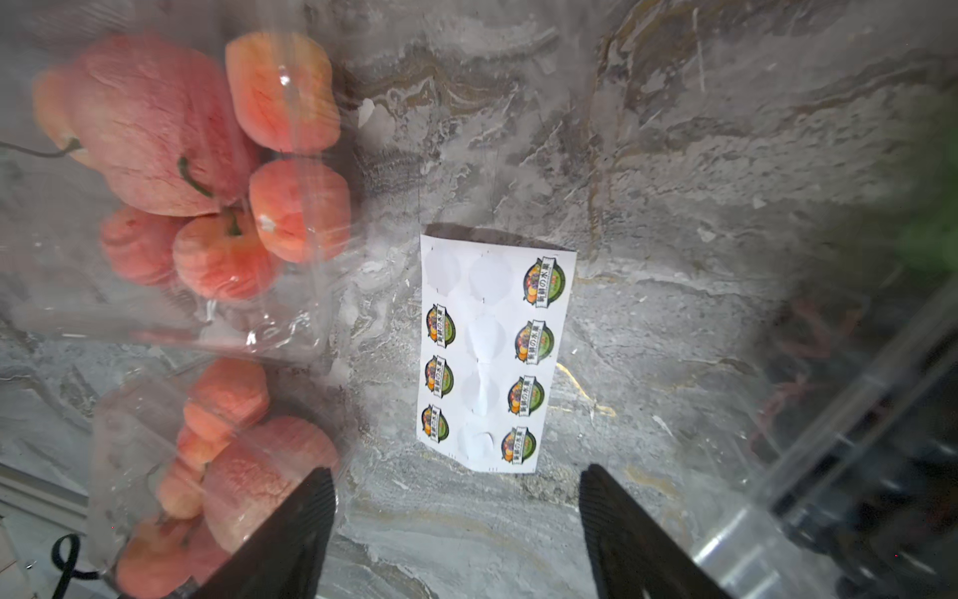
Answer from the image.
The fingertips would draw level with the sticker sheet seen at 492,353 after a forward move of 8 cm.
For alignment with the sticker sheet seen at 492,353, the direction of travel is right.
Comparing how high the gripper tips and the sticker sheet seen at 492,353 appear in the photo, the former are lower.
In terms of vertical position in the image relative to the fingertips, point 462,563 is further down.
